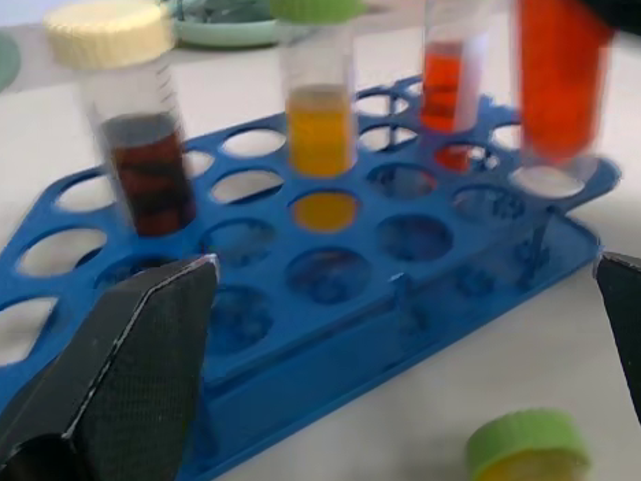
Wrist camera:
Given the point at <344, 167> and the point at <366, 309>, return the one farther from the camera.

The point at <344, 167> is the farther one.

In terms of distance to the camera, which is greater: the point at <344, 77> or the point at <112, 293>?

The point at <344, 77> is the more distant one.

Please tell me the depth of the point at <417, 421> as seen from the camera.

Roughly 7 inches.

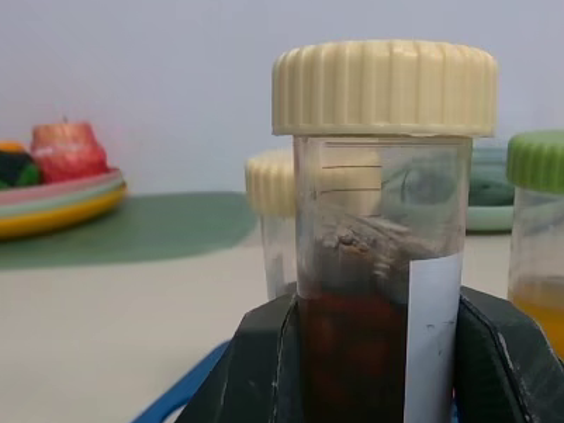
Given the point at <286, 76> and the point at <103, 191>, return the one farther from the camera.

The point at <103, 191> is the farther one.

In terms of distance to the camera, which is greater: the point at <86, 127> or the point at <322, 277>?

The point at <86, 127> is the more distant one.

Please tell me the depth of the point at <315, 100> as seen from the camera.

Roughly 3 inches.

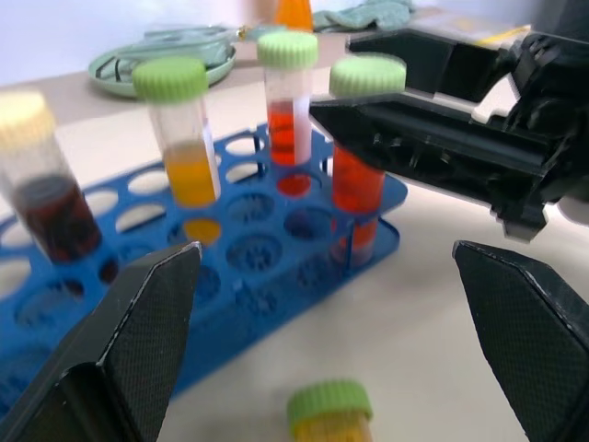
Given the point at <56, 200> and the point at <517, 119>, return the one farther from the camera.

The point at <56, 200> is the farther one.

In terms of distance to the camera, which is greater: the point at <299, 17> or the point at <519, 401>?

The point at <299, 17> is the more distant one.

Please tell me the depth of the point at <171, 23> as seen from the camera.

Roughly 22 inches.

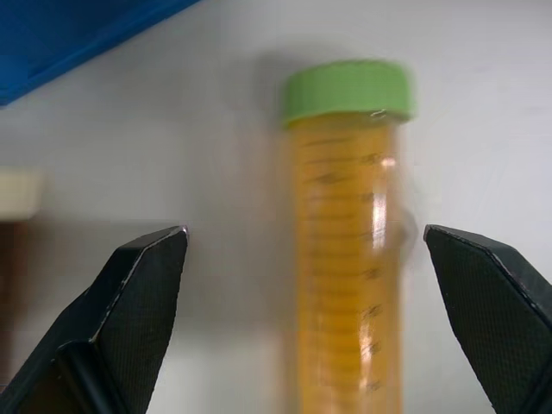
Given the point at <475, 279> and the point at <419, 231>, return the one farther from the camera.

The point at <419, 231> is the farther one.

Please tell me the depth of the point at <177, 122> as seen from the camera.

Roughly 4 inches.

